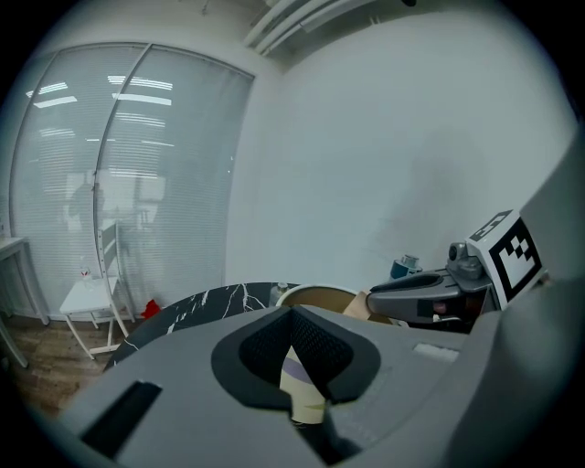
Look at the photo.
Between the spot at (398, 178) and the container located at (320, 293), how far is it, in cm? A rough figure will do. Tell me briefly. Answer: Around 57 cm, point to point.
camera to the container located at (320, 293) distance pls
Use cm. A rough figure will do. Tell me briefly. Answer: It's roughly 25 cm from the lens.
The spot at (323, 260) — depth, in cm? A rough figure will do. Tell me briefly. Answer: The camera is 70 cm from the spot at (323, 260).
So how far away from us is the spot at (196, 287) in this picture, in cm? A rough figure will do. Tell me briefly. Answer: Estimated at 108 cm.
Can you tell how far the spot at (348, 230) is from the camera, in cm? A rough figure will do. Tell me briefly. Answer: Estimated at 63 cm.
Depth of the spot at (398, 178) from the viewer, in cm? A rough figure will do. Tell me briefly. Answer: It's 47 cm away.
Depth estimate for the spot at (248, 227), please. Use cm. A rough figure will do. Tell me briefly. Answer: That's 103 cm.
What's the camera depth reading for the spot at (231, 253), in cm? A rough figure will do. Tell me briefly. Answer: Looks like 116 cm.
